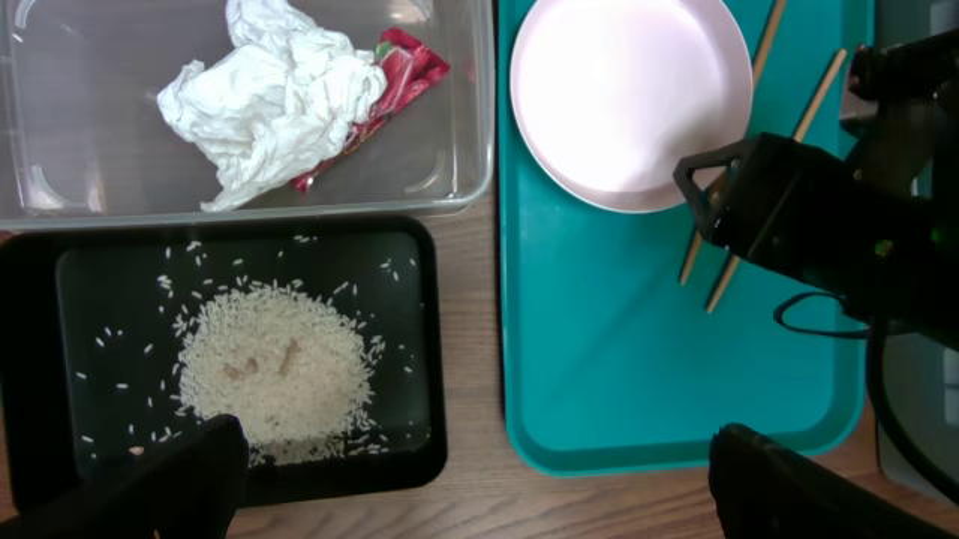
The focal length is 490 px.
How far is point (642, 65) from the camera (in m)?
0.37
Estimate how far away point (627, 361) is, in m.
0.39
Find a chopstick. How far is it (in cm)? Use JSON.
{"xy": [814, 107], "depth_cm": 39.1}
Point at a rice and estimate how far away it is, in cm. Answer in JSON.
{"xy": [294, 391], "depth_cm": 35.4}
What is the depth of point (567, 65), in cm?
36.3
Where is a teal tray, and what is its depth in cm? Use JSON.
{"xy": [637, 372], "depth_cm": 38.9}
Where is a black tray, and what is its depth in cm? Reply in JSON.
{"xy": [78, 276], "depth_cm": 33.1}
